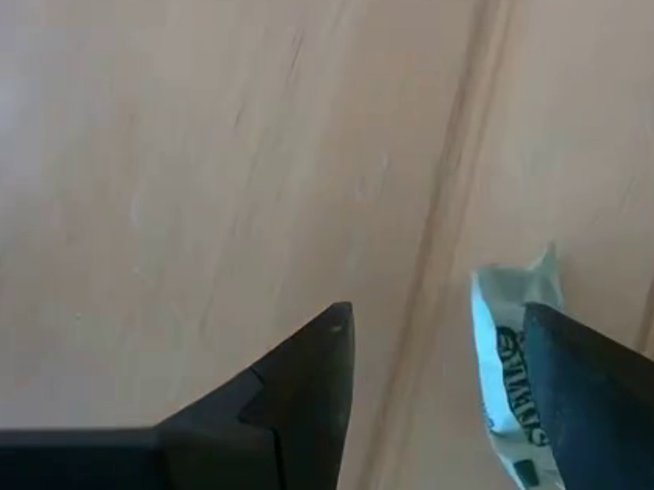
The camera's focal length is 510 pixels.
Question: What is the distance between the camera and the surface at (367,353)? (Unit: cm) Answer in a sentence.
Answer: From the lens, the surface at (367,353) is about 12.3 cm away.

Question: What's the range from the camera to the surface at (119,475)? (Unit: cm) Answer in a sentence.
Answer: The surface at (119,475) lies at roughly 3.8 cm from the camera.

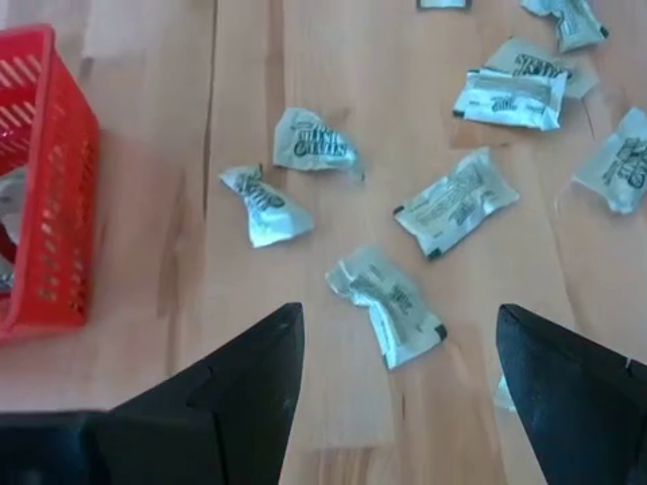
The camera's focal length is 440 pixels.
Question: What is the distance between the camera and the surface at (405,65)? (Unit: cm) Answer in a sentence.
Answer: From the lens, the surface at (405,65) is about 25.2 cm away.

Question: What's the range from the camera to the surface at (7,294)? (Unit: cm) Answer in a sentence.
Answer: The surface at (7,294) lies at roughly 23.2 cm from the camera.

